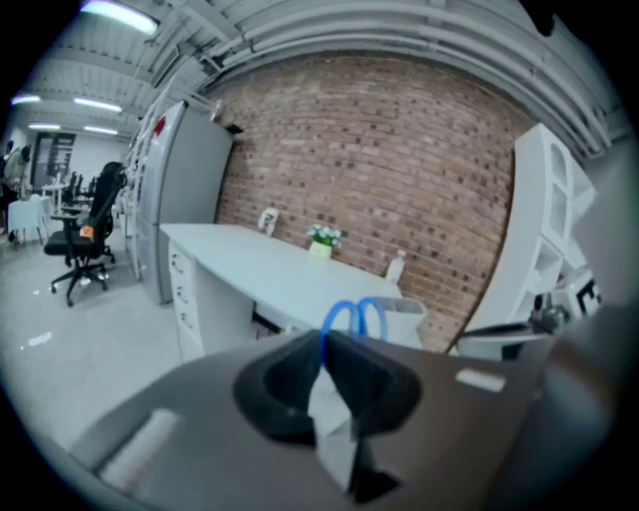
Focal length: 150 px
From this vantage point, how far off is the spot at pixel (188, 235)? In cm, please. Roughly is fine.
Roughly 58 cm.
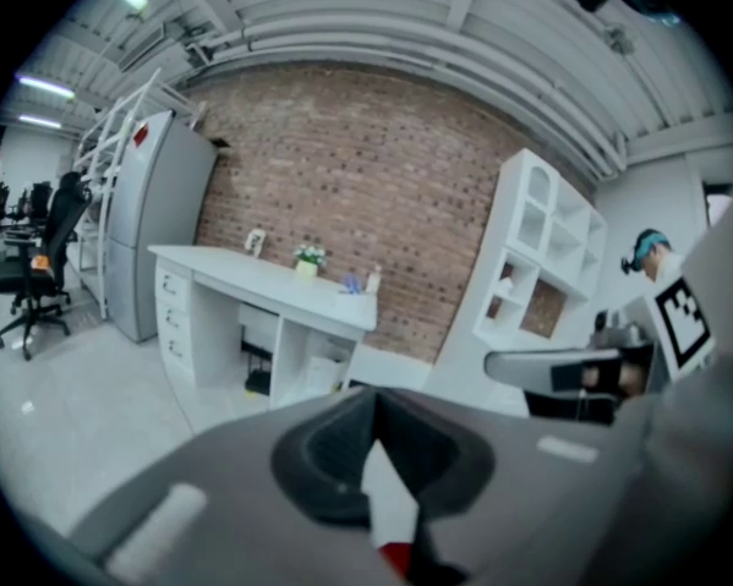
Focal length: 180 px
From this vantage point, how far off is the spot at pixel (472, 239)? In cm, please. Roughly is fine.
Roughly 112 cm.
